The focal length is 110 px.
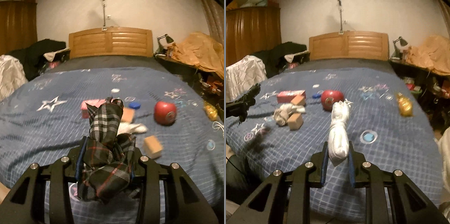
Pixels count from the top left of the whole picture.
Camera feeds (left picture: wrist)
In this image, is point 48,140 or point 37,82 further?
point 37,82

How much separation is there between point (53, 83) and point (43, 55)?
1.075 m

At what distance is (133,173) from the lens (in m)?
0.067

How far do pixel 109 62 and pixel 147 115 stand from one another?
101.0 cm

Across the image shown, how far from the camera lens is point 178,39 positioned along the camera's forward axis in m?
1.313

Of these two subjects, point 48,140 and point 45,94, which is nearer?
point 48,140

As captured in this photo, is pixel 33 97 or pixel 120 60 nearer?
pixel 33 97

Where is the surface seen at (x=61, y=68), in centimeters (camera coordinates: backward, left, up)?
(-113.5, 61.5, 54.6)

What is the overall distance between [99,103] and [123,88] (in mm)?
234

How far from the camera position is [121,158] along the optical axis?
0.284 ft

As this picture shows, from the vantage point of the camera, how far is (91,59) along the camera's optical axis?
1.423 meters

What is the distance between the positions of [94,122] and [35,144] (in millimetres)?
244

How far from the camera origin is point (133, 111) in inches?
12.08

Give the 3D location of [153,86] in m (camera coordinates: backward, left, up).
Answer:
(-0.547, -0.232, 0.140)

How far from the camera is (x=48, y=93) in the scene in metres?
0.533

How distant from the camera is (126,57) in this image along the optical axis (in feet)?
4.715

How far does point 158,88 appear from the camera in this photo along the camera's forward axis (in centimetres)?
52.9
